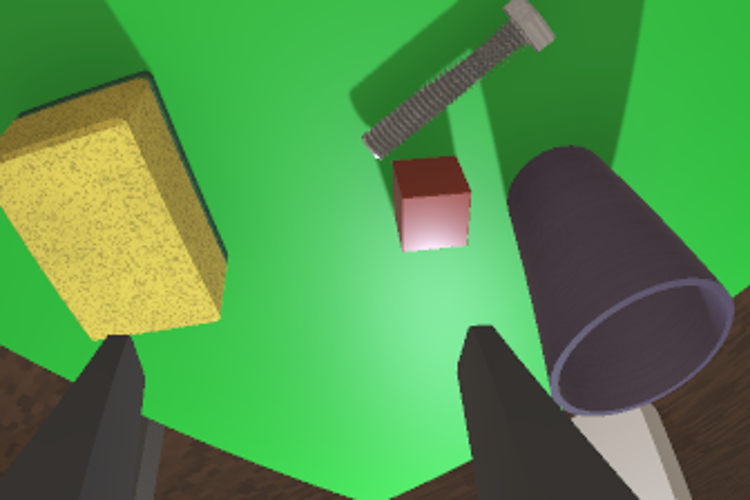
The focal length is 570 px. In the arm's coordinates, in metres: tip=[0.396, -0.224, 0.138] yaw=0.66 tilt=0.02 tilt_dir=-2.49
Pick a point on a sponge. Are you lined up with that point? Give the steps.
Sponge: at (112, 208)
Going straight down, the gripper lands at: (298, 106)
Error right in the image ≈ -0.063 m
Error up in the image ≈ -0.016 m
Image right, in the arm's axes = (cos(yaw), sin(yaw)) = (cos(0.66), sin(0.66)) = (0.790, 0.613)
Image up, in the arm's axes = (-sin(yaw), cos(yaw)) = (-0.613, 0.790)
Move = error right × image right + error up × image up = -0.063 × (0.790, 0.613) + (-0.016) × (-0.613, 0.790) = (-0.040, -0.051) m
New position = tip + move = (0.396, -0.224) + (-0.040, -0.051) = (0.356, -0.275) m
Distance to move = √((-0.040)² + (-0.051)²) = 0.065 m
Lined up (within 0.02 m)? 0.065 ≥ 0.02, so no
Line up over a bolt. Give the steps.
Bolt: at (460, 77)
Going straight down, the gripper lands at: (298, 106)
Error right in the image ≈ 0.055 m
Error up in the image ≈ 0.018 m
Image right, in the arm's axes = (cos(yaw), sin(yaw)) = (cos(0.66), sin(0.66)) = (0.790, 0.613)
Image up, in the arm's axes = (-sin(yaw), cos(yaw)) = (-0.613, 0.790)
Move = error right × image right + error up × image up = 0.055 × (0.790, 0.613) + 0.018 × (-0.613, 0.790) = (0.032, 0.048) m
New position = tip + move = (0.396, -0.224) + (0.032, 0.048) = (0.428, -0.176) m
Distance to move = √(0.032² + 0.048²) = 0.058 m
Lined up to begin with (within 0.02 m)? 0.058 ≥ 0.02, so no
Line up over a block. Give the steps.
Block: at (431, 204)
Going straight down, the gripper lands at: (298, 106)
Error right in the image ≈ 0.048 m
Error up in the image ≈ -0.027 m
Image right, in the arm's axes = (cos(yaw), sin(yaw)) = (cos(0.66), sin(0.66)) = (0.790, 0.613)
Image up, in the arm's axes = (-sin(yaw), cos(yaw)) = (-0.613, 0.790)
Move = error right × image right + error up × image up = 0.048 × (0.790, 0.613) + (-0.027) × (-0.613, 0.790) = (0.054, 0.008) m
New position = tip + move = (0.396, -0.224) + (0.054, 0.008) = (0.450, -0.216) m
Distance to move = √(0.054² + 0.008²) = 0.055 m
Lined up to begin with (within 0.02 m)? 0.055 ≥ 0.02, so no
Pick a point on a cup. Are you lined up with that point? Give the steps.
Cup: at (603, 268)
Going straight down, the gripper lands at: (298, 106)
Error right in the image ≈ 0.091 m
Error up in the image ≈ -0.015 m
Image right, in the arm's axes = (cos(yaw), sin(yaw)) = (cos(0.66), sin(0.66)) = (0.790, 0.613)
Image up, in the arm's axes = (-sin(yaw), cos(yaw)) = (-0.613, 0.790)
Move = error right × image right + error up × image up = 0.091 × (0.790, 0.613) + (-0.015) × (-0.613, 0.790) = (0.081, 0.044) m
New position = tip + move = (0.396, -0.224) + (0.081, 0.044) = (0.477, -0.180) m
Distance to move = √(0.081² + 0.044²) = 0.092 m
Lined up (within 0.02 m)? 0.092 ≥ 0.02, so no
